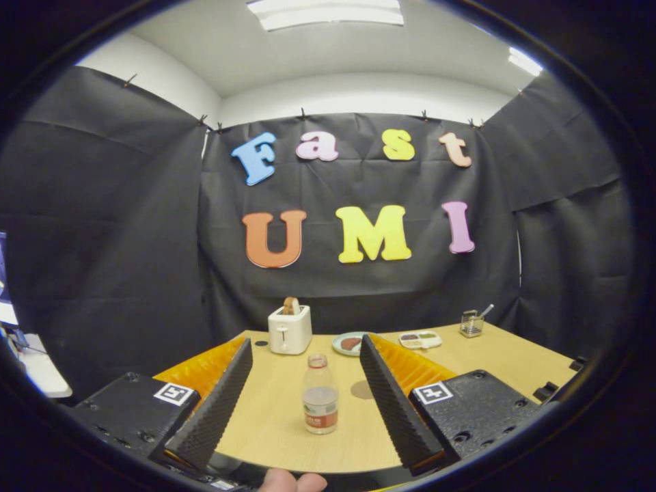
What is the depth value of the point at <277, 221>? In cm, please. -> 107.7
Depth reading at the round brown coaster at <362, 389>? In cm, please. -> 45.3
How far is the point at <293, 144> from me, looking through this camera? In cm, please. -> 114.1
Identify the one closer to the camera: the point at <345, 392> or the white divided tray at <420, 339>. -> point at <345, 392>
